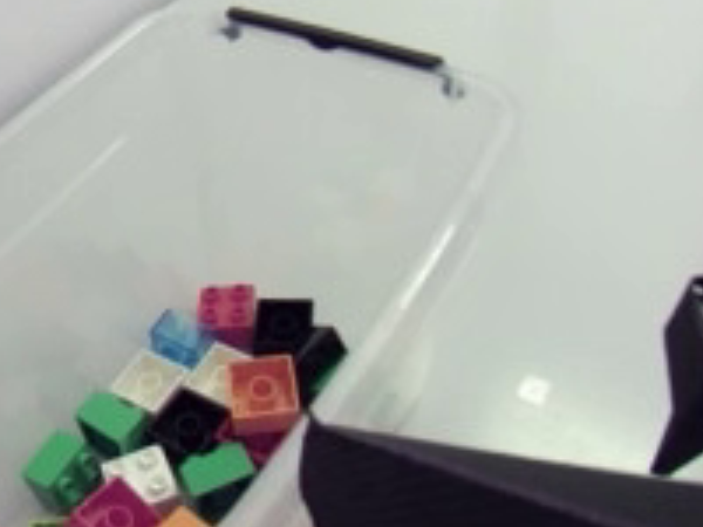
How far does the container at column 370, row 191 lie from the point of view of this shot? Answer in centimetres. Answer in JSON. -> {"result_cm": 38.1}
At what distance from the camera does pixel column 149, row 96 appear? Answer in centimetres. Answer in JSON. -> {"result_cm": 36.9}
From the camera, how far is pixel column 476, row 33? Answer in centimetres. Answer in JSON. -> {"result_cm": 67.6}
